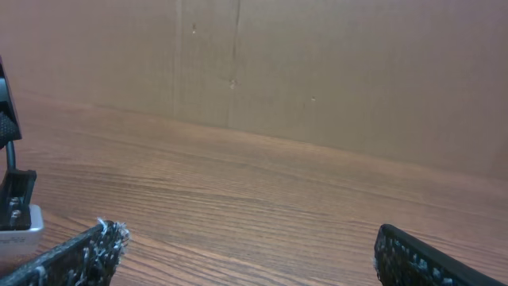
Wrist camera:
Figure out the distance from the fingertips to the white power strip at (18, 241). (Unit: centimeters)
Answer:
22.7 centimeters.
